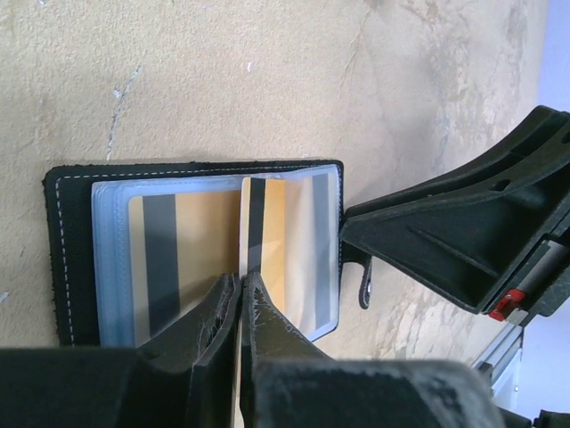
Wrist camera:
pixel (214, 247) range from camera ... 15.6 centimeters
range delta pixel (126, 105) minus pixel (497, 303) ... -6.3 centimeters
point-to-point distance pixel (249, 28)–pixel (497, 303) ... 17.5 centimeters
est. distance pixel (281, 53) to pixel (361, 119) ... 7.6 centimeters
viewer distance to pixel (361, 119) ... 23.9 centimeters
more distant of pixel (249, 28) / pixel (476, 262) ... pixel (476, 262)
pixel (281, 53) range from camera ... 18.3 centimeters
